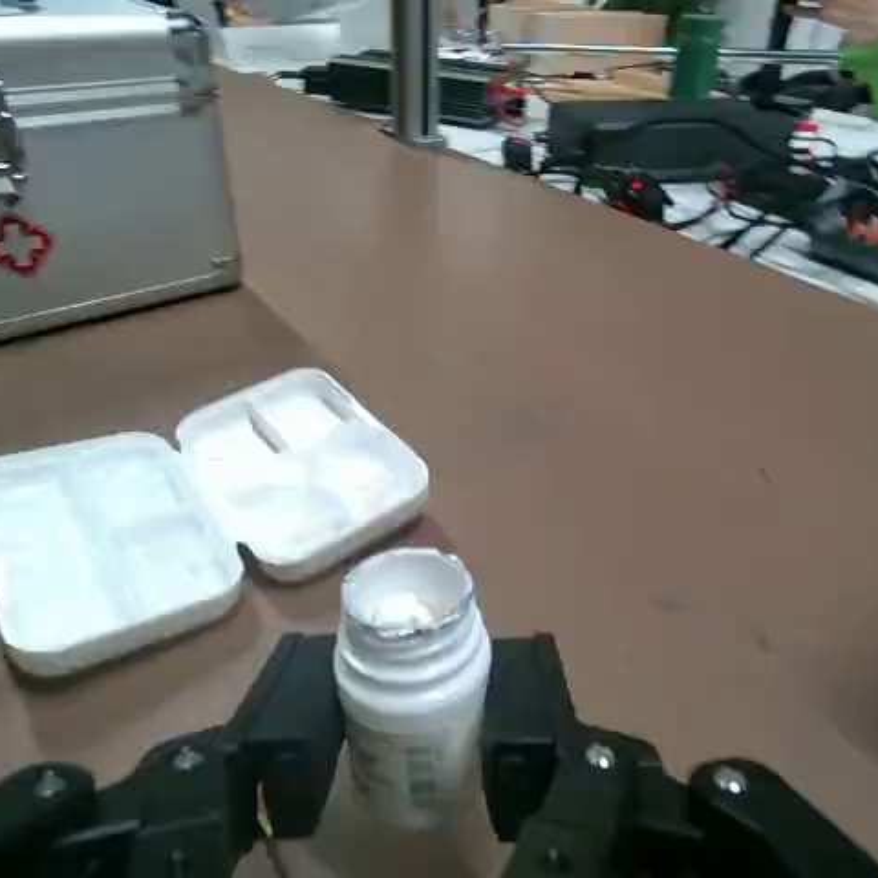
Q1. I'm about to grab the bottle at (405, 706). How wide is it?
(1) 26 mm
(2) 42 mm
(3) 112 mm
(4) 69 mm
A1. 1

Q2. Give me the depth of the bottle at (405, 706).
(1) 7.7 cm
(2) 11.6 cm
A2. 2

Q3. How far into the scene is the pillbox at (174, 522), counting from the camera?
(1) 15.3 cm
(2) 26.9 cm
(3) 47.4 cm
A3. 2

